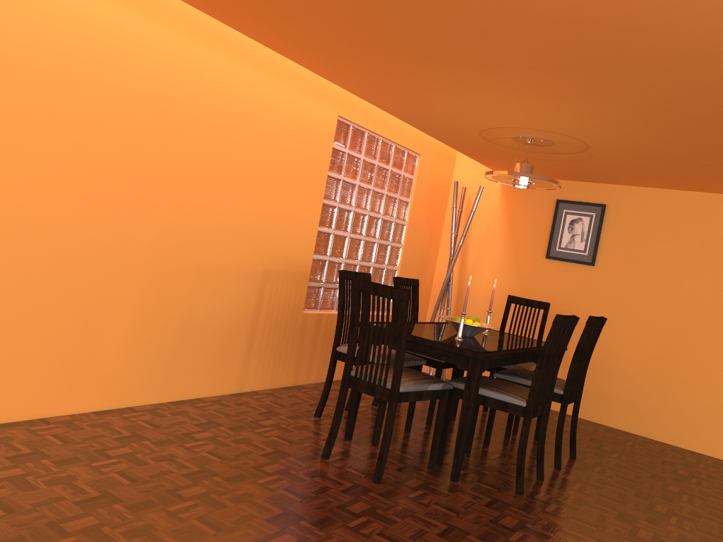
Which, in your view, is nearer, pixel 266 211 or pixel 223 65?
pixel 223 65

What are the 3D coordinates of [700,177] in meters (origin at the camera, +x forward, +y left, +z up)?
(3.77, -2.04, 0.56)

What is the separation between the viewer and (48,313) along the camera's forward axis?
2.54 m

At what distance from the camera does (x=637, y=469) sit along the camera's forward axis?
136 inches

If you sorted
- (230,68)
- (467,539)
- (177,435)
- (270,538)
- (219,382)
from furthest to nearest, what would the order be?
(219,382) > (230,68) > (177,435) > (467,539) > (270,538)

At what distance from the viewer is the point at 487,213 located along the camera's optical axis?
507cm

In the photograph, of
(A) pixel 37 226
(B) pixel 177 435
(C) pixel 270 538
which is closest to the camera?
(C) pixel 270 538

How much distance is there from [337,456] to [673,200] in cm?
303

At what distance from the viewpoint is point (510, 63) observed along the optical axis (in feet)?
7.75

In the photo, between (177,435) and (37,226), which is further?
(177,435)

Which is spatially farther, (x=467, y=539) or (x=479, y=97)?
(x=479, y=97)

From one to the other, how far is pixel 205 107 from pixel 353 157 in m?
1.29

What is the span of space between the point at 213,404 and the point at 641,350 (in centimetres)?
294

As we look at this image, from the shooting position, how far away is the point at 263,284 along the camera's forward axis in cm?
356

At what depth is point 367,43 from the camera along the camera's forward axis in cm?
242

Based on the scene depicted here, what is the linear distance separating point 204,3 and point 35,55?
2.17ft

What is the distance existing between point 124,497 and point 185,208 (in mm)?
1438

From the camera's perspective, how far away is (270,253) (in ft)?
11.7

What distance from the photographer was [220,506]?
82.1 inches

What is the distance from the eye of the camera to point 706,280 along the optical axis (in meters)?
4.18

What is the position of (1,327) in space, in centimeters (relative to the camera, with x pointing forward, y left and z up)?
(240, 138, -21)

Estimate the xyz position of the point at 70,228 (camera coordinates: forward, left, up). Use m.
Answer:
(2.56, 1.19, 0.17)

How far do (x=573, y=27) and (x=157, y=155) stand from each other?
6.04ft
